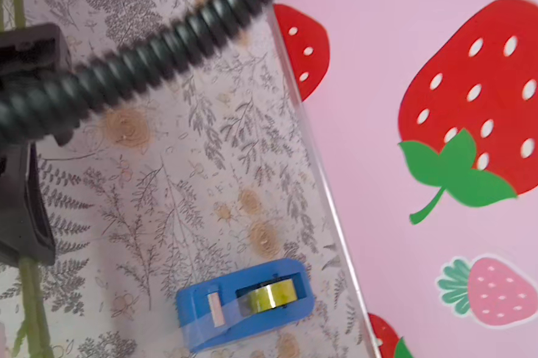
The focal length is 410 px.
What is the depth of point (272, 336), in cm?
40.3
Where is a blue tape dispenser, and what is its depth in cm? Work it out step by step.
Pixel: (239, 305)
Edges: (180, 322), (310, 284)
Apparent size = sqrt((310 - 180)^2 + (322 - 284)^2) = 135 px
Real size ≈ 12.2 cm
Depth = focal length * real size / apparent size = 410 * 12.2 / 135 = 37.1 cm
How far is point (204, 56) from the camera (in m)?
0.09
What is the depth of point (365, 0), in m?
0.51
